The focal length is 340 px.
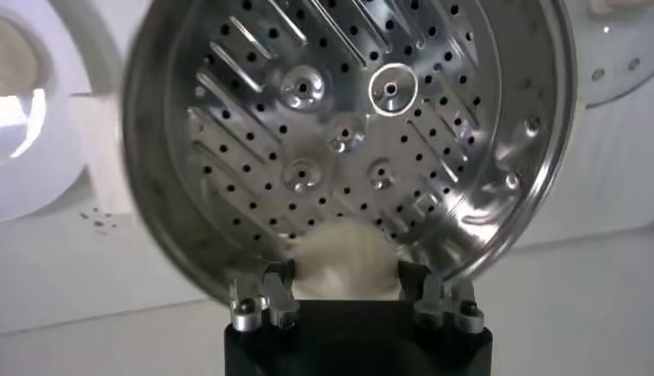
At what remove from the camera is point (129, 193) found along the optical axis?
19.8 centimetres

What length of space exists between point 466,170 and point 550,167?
7.5 cm

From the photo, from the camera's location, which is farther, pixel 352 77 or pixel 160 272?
pixel 160 272

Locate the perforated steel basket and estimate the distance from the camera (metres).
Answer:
(308,123), 0.276 metres

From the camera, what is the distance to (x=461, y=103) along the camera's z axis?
0.286 m

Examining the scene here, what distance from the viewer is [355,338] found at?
0.137m

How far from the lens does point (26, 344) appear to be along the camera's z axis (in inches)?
19.32

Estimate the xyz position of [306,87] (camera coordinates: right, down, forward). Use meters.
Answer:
(-0.019, -0.080, 0.263)

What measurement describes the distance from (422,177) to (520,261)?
0.364 meters

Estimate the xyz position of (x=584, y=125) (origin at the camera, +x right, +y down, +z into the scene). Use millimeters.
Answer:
(376, -95, 492)

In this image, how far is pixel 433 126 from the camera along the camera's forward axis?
0.291 m

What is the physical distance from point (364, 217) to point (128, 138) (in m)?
0.206

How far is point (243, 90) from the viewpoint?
0.833 ft

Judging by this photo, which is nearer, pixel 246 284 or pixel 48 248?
pixel 246 284

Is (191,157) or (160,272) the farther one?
(160,272)

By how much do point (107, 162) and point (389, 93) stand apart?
21.1cm

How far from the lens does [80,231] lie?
16.94 inches

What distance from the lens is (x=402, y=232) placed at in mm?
336
